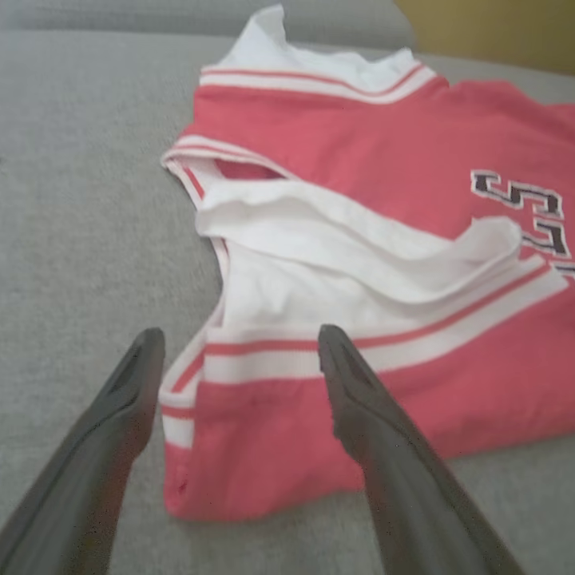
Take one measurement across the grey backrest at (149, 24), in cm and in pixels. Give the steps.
Actual span: about 52.0 cm
Edges: (0, 24), (409, 24)
Span in the image = 409 - 0 = 409 px
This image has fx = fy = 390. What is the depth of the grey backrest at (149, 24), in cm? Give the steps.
Depth = focal length * actual span / span in the image = 390 * 52.0 / 409 = 49.6 cm
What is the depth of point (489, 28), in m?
0.504
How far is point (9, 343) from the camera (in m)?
0.133
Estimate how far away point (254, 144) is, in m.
0.201
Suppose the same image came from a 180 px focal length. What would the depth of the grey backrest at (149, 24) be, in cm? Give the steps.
Depth = focal length * actual span / span in the image = 180 * 52.0 / 409 = 22.9 cm
